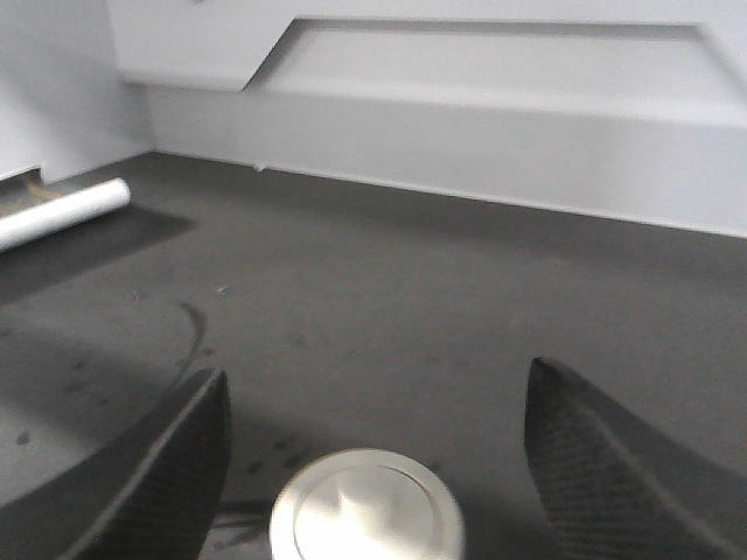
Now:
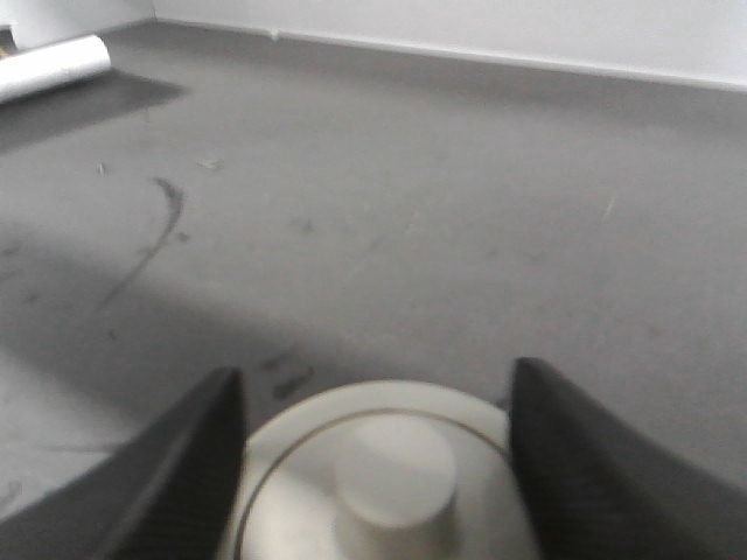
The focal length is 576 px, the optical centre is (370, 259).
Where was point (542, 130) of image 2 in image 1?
[471, 258]
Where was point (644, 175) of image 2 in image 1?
[542, 297]
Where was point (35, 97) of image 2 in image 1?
[68, 229]
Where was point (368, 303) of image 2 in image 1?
[346, 399]
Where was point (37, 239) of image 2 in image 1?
[99, 355]
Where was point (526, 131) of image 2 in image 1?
[460, 259]
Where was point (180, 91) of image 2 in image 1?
[188, 224]
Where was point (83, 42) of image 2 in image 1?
[110, 184]
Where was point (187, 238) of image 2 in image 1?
[211, 352]
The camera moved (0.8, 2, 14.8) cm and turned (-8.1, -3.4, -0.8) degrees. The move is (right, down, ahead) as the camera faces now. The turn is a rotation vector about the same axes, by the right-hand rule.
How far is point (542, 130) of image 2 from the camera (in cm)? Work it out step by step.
In image 1: (471, 258)
Lens distortion: small
With the camera's turn undone = (471, 258) rotated by (8.1, 3.4, 0.8) degrees = (509, 177)
Parallax in y = 177 - 130 = 47 px
Pixels from centre = 177 - 259 = -82 px
Depth = (focal length × move down - pixels from centre × move ahead) / parallax = (576 × 2 - (-82) × 14.8) / 47 = (1152 - (-1213.6)) / 47 = 2365.6 / 47 = 50.3 cm
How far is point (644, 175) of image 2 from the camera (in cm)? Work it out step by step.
In image 1: (542, 297)
Lens distortion: small
With the camera's turn undone = (542, 297) rotated by (8.1, 3.4, 0.8) degrees = (580, 218)
Parallax in x = 580 - 644 = -64 px
Pixels from centre = 580 - 370 = 210 px
Depth = (focal length × move right - pixels from centre × move ahead) / parallax = (576 × 0.8 - 210 × 14.8) / (-64) = (460.8 - 3108) / (-64) = -2647.2 / (-64) = 41.4 cm
